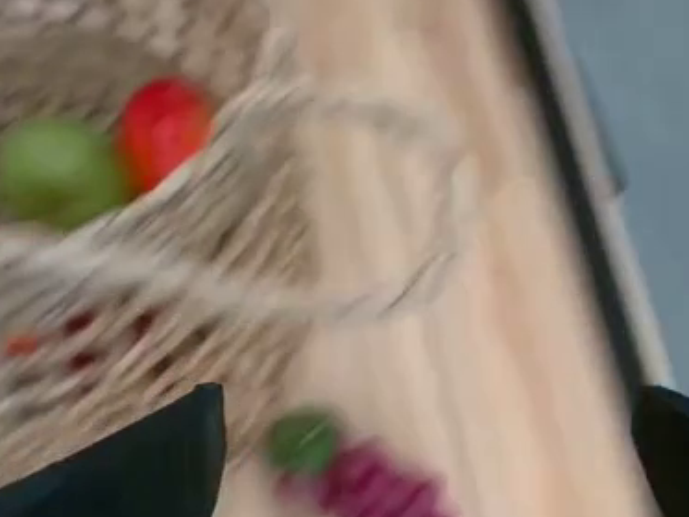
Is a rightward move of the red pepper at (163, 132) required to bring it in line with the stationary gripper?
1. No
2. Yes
2

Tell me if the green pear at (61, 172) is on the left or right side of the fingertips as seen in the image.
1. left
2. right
1

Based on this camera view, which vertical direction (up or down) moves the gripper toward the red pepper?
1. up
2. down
1

